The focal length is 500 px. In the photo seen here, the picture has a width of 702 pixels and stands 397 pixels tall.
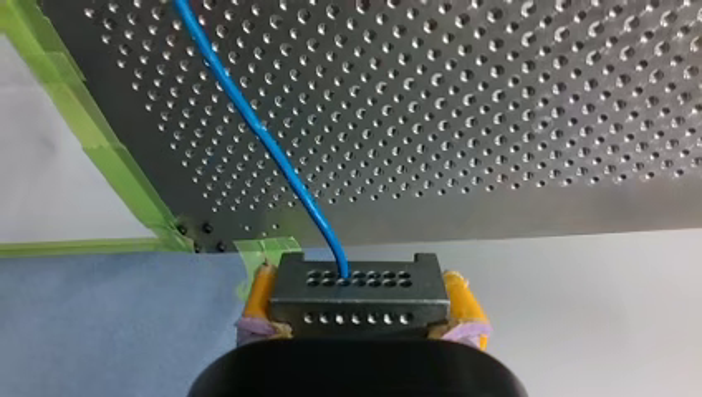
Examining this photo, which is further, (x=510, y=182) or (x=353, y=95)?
(x=510, y=182)

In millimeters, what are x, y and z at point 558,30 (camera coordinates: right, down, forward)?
(130, -115, 316)

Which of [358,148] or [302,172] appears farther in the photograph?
[302,172]

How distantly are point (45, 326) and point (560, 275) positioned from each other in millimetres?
802

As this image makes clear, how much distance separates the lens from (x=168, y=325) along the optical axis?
71.5cm

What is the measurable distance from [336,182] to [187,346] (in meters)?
0.428

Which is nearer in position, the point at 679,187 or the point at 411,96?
the point at 411,96

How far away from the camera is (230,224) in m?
0.503

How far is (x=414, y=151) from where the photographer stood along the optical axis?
1.318ft

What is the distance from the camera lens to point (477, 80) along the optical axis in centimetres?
34.8

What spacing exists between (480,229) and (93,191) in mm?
379

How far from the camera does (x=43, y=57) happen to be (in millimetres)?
382

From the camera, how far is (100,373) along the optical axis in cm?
74.4

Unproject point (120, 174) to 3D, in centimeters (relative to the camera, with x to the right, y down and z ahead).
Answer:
(-21.8, -3.6, 46.9)

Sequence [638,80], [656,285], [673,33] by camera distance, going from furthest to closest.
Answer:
[656,285] > [638,80] > [673,33]

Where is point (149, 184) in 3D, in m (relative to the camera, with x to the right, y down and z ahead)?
(-0.193, -0.027, 0.474)

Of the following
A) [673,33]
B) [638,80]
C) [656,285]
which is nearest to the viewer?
[673,33]

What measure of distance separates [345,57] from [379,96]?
0.039 metres

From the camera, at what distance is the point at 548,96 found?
351 millimetres

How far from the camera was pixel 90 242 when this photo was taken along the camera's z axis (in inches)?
22.63

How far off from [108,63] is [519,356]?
2.396 ft

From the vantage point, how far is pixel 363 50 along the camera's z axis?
1.135ft

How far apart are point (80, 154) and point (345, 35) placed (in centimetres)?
28.1
